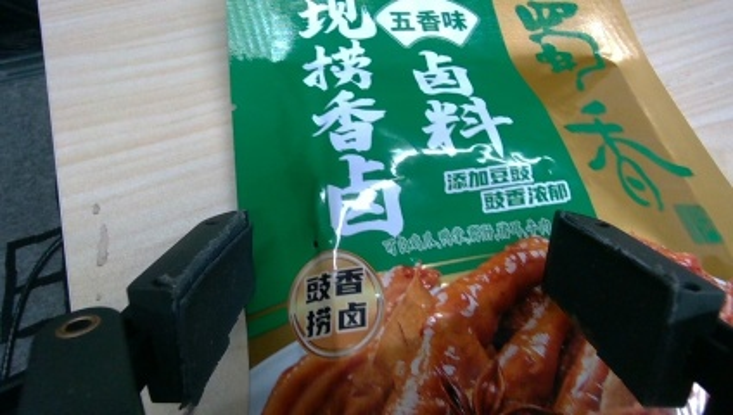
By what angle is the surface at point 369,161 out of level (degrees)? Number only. 2
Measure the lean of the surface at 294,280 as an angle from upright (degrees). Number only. 66
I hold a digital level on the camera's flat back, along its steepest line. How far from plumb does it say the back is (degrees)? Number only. 64
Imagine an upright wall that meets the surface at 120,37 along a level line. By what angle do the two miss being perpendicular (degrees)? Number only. 0
